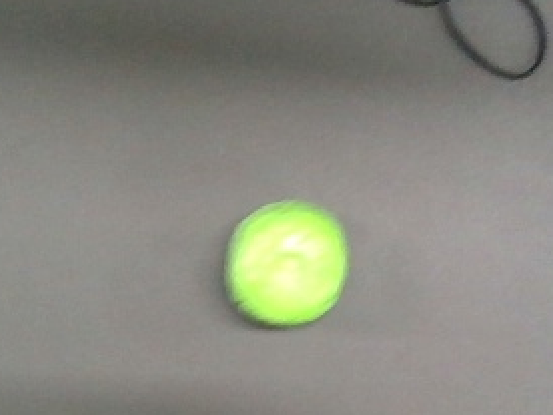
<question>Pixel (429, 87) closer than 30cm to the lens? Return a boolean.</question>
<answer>false</answer>
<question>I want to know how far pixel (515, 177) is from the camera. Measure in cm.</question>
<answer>50.3cm</answer>
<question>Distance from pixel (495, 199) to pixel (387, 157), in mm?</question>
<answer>76mm</answer>
